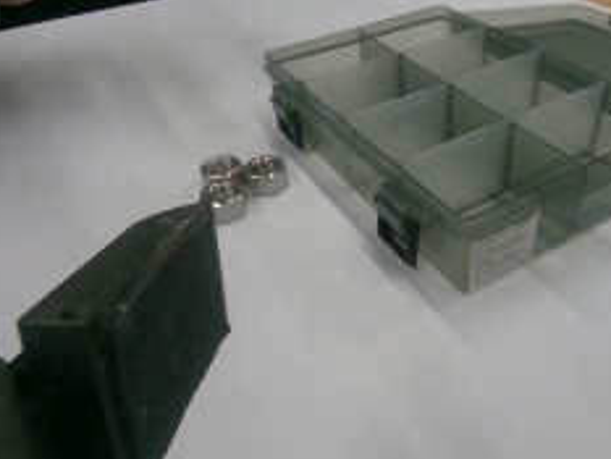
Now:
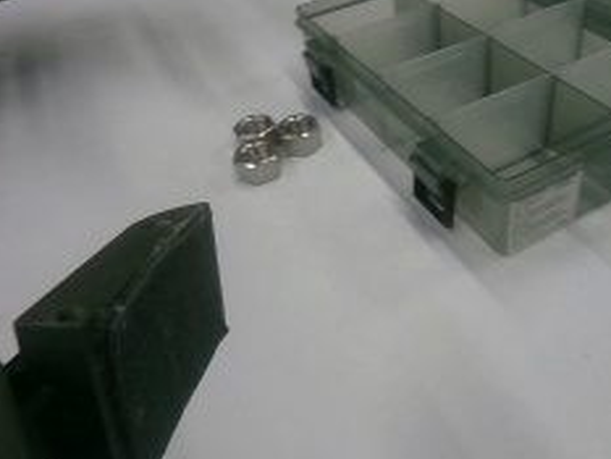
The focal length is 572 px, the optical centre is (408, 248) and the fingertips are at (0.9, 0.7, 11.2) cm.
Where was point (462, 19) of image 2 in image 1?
[425, 68]
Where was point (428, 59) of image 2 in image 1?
[393, 104]
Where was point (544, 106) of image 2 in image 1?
[502, 150]
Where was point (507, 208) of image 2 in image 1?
[468, 247]
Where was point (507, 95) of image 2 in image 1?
[468, 140]
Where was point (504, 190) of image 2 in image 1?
[465, 229]
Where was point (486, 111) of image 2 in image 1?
[448, 154]
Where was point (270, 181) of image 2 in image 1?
[236, 221]
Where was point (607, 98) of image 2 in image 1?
[561, 143]
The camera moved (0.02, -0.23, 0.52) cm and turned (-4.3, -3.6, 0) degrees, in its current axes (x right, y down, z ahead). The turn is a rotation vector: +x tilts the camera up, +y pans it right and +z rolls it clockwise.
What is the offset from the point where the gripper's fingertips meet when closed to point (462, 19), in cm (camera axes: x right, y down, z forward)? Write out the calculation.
Same point in image 1: (425, 68)
Lens distortion: small
Without the rotation = (425, 68) rotated by (4.3, 3.6, 0) degrees = (462, 19)
Parallax in x = 462 - 462 = 0 px, too small to triangulate
Depth ≈ 32.3 cm
Right of the camera = (x - centre x) · depth / focal length = (462 - 408) · 32.3 / 572 = 3.0 cm
Down from the camera = (y - centre y) · depth / focal length = (19 - 248) · 32.3 / 572 = -12.9 cm
Offset = (right, down, depth) - fingertips = (3.0, -12.9, 32.3) - (0.9, 0.7, 11.2) = (2.1, -13.6, 21.1) cm
Between the fingers? no
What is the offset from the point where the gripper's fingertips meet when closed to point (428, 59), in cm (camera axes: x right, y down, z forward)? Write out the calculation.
Same point in image 1: (393, 104)
Lens distortion: small
Without the rotation = (393, 104) rotated by (4.3, 3.6, 0) degrees = (429, 57)
Parallax in y = 57 - 59 = -2 px, too small to triangulate
Depth ≈ 27.0 cm
Right of the camera = (x - centre x) · depth / focal length = (428 - 408) · 27.0 / 572 = 0.9 cm
Down from the camera = (y - centre y) · depth / focal length = (59 - 248) · 27.0 / 572 = -8.9 cm
Offset = (right, down, depth) - fingertips = (0.9, -8.9, 27.0) - (0.9, 0.7, 11.2) = (0.0, -9.6, 15.8) cm
Between the fingers? no
